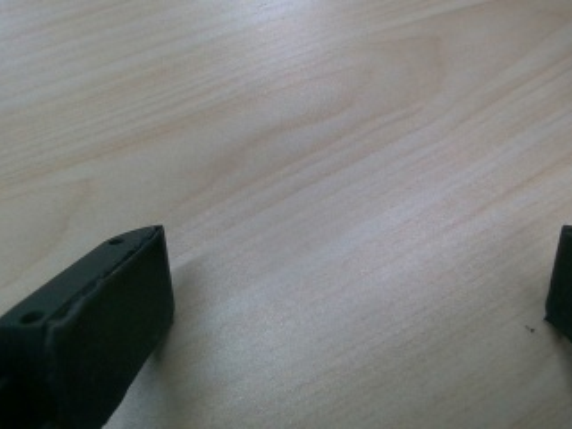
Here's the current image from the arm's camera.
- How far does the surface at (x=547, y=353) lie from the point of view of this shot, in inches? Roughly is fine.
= 4
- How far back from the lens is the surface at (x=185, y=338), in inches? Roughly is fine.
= 4
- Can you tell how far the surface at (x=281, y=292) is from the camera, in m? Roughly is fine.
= 0.10
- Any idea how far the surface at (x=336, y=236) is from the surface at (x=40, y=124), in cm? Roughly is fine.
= 11
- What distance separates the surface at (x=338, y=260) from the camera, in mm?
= 106
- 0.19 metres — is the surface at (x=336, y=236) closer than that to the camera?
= Yes.
